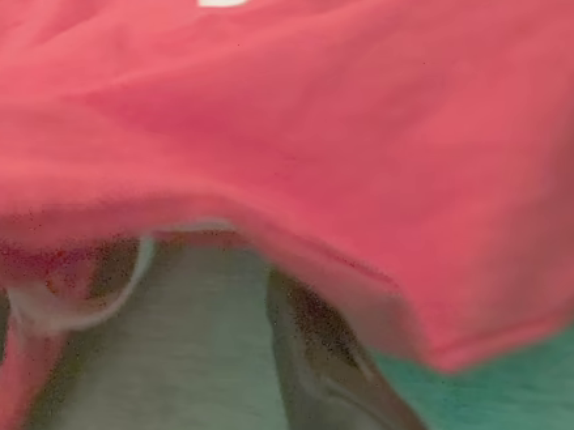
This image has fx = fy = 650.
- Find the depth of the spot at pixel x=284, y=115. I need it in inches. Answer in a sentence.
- Seen from the camera, the spot at pixel x=284, y=115 lies at a depth of 4.3 inches.
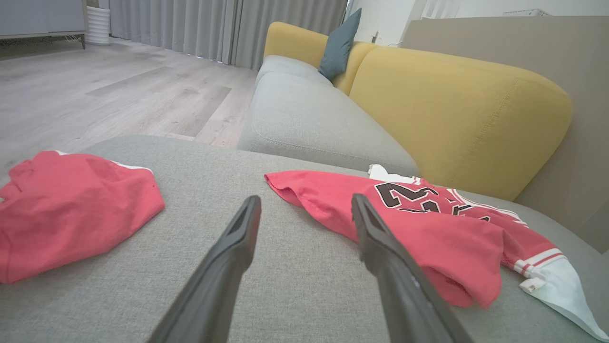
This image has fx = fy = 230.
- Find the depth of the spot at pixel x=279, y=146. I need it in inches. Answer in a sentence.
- Seen from the camera, the spot at pixel x=279, y=146 lies at a depth of 24.0 inches.
